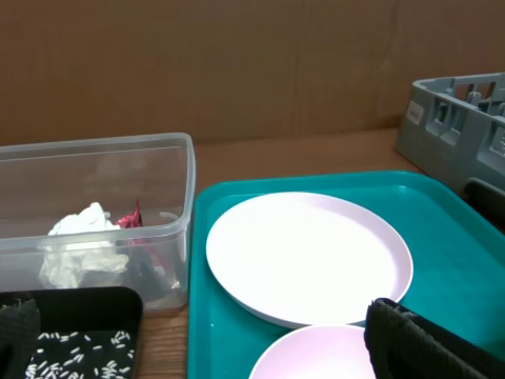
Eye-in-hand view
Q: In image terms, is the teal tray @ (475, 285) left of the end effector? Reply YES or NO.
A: NO
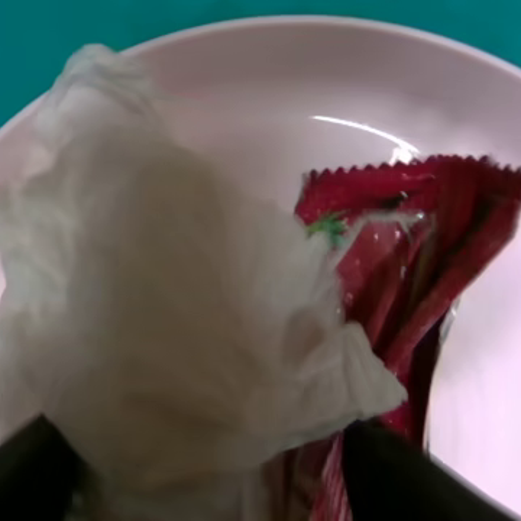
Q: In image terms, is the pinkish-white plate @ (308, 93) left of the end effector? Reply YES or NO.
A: NO
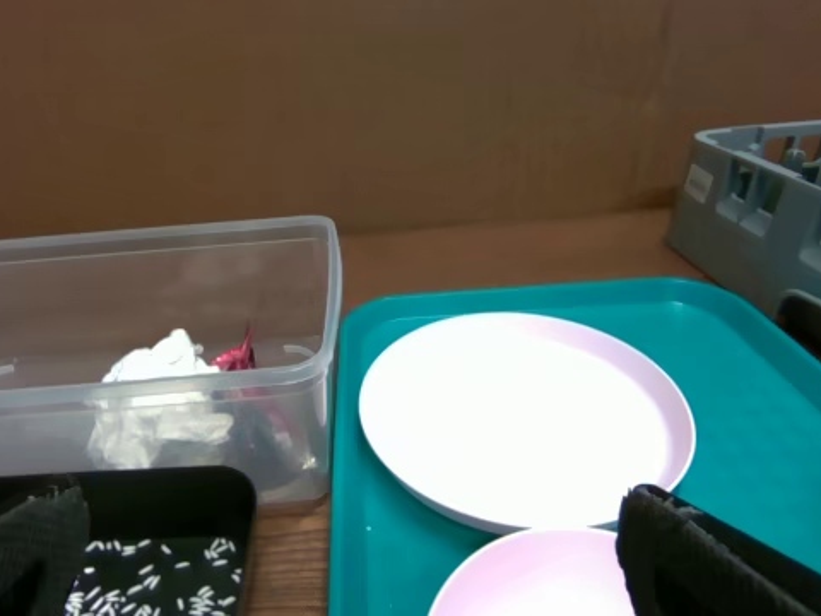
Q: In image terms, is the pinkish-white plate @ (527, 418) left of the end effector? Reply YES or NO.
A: NO
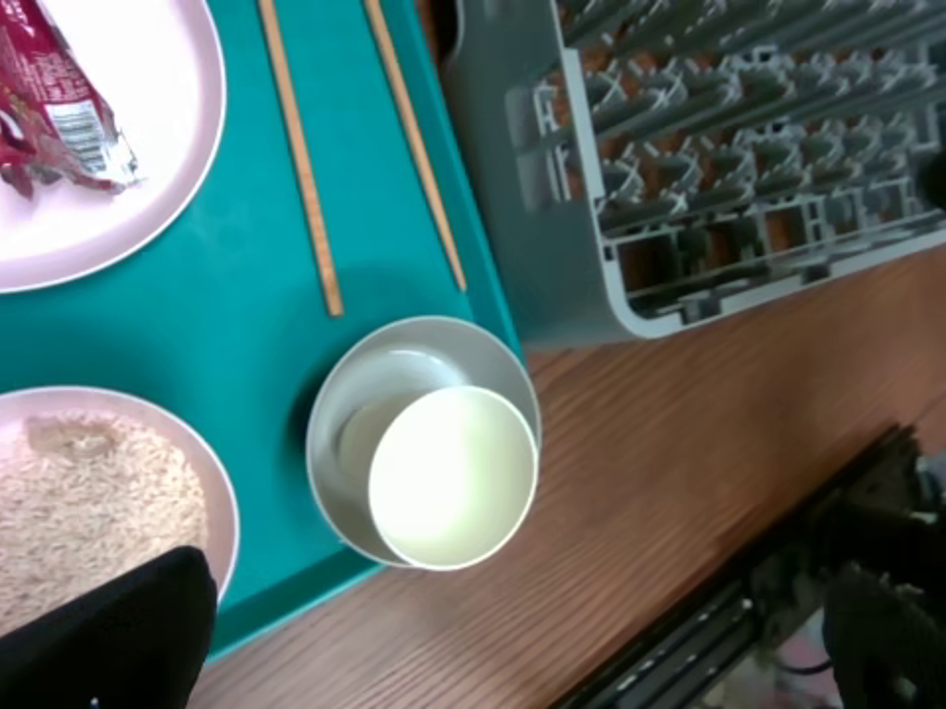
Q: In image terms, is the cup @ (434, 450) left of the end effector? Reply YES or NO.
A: YES
